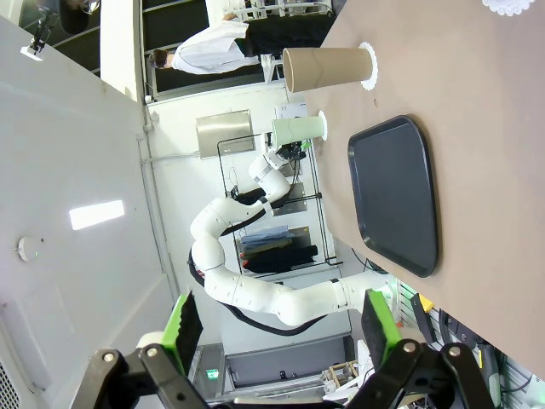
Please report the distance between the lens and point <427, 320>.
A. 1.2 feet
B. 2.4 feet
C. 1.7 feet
B

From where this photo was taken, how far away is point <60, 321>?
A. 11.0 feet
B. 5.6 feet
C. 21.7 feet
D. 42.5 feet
B

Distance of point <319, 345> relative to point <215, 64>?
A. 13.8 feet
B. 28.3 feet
A

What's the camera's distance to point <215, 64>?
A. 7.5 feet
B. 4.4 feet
A

